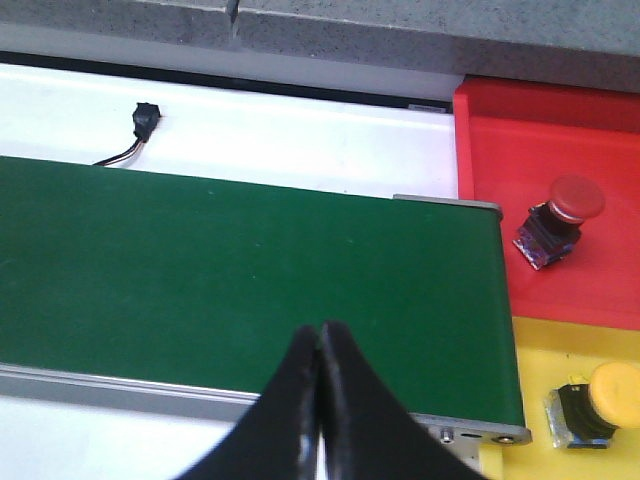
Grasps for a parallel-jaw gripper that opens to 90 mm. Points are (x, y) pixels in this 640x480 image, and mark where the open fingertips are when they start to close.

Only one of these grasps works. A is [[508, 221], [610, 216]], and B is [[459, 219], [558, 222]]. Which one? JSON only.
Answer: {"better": "A", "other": "finger_hits_object"}

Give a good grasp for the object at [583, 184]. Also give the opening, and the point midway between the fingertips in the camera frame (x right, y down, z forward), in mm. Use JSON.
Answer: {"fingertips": [[523, 197], [597, 242]], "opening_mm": 59, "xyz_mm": [175, -8, 366]}

